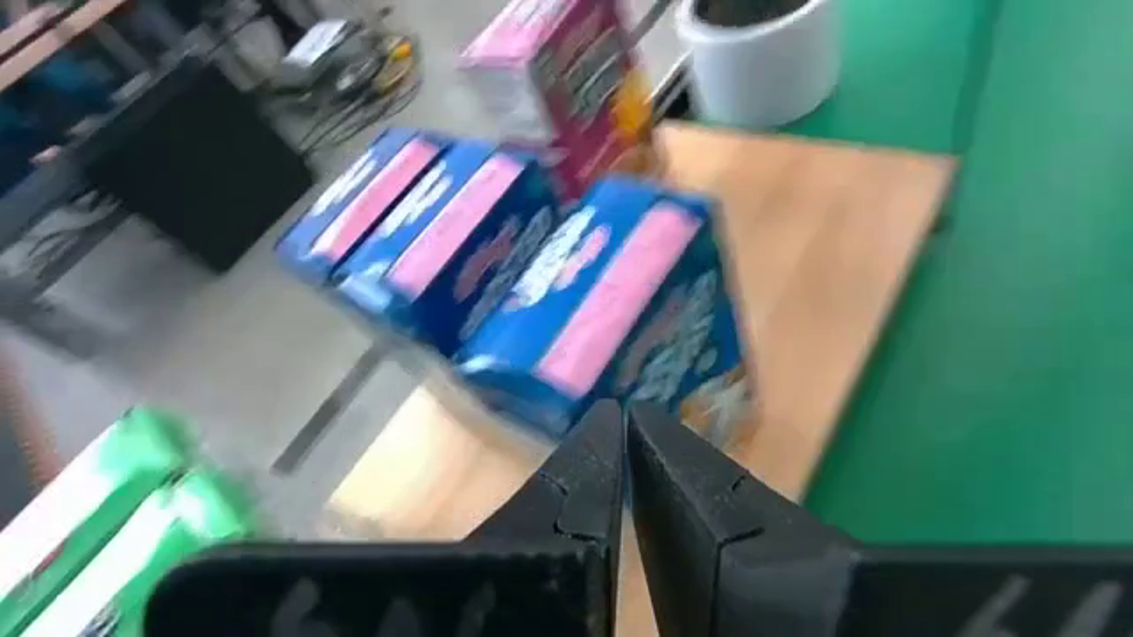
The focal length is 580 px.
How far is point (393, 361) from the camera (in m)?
1.58
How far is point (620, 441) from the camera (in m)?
0.09
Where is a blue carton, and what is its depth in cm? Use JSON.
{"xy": [431, 273], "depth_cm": 16.9}
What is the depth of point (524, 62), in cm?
23.1
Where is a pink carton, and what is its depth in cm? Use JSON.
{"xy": [549, 64], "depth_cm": 24.1}
